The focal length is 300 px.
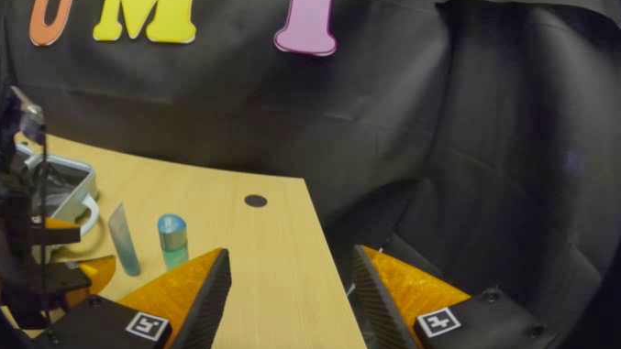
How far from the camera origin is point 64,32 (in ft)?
1.79

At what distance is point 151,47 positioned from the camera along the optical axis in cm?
65.4

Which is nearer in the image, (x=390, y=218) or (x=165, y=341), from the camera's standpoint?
(x=165, y=341)

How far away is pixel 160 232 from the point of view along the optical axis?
366 millimetres

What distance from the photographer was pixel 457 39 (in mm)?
759

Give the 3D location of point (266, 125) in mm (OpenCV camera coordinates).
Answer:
(-118, -153, 799)

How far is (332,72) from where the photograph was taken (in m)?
0.76

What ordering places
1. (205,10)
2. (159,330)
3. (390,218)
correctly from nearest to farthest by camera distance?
(159,330) → (205,10) → (390,218)

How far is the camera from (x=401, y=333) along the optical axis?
3.17 inches

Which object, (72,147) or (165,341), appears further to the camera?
(72,147)

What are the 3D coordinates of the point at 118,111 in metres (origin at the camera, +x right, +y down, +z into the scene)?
(-0.543, -0.194, 0.713)

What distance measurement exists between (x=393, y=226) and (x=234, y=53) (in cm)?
84.1

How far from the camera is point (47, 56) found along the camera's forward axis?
54.9cm

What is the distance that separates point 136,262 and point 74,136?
62.6 cm

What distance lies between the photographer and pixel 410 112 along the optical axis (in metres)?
0.86

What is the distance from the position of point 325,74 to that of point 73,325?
79.7cm

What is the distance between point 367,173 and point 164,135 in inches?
24.44

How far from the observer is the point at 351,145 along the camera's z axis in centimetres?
87.4

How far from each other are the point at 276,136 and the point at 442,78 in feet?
1.81

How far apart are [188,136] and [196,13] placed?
1.256 feet

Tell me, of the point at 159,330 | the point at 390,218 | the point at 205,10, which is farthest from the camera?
the point at 390,218

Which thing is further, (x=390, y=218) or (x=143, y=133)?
(x=390, y=218)

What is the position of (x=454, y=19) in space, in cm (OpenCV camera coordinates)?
(46.6, -53.0, 74.7)
